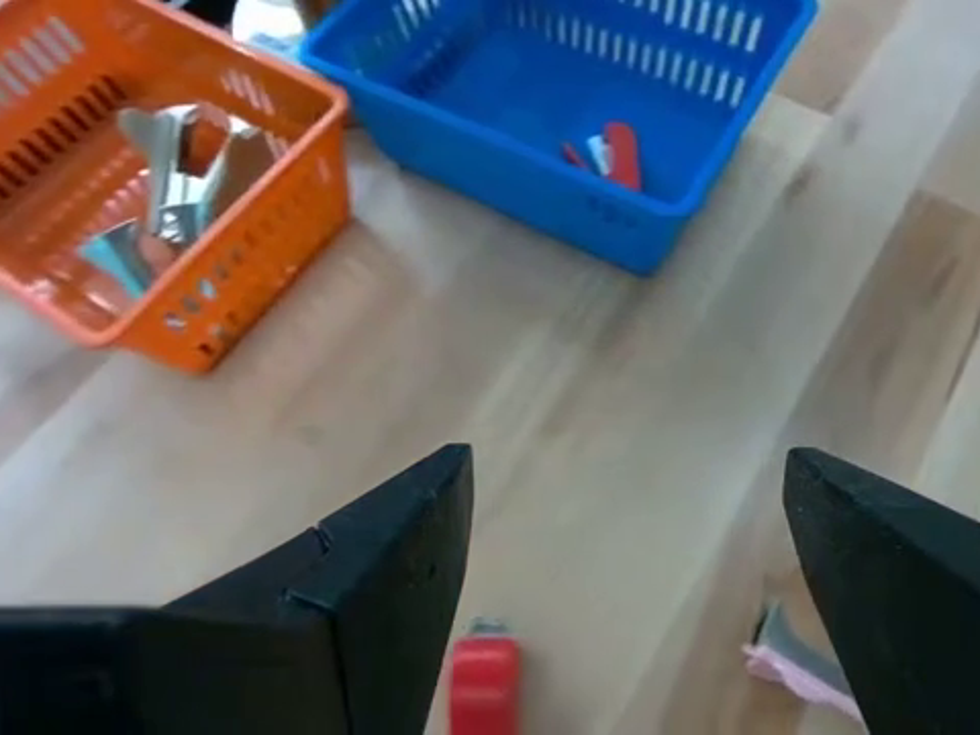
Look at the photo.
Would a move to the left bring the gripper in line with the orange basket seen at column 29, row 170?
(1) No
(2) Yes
(2) Yes
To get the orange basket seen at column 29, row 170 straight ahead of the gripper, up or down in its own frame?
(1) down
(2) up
(2) up
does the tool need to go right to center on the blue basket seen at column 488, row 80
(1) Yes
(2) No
(2) No
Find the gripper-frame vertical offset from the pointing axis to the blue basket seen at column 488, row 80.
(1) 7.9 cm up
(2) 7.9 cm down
(1) 7.9 cm up
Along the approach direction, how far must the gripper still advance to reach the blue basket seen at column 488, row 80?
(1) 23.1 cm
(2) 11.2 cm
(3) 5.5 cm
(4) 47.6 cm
(1) 23.1 cm
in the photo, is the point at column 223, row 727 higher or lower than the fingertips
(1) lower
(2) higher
(1) lower
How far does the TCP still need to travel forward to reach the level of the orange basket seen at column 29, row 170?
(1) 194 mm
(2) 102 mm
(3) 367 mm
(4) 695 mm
(1) 194 mm
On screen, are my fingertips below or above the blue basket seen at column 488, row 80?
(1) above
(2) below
(2) below
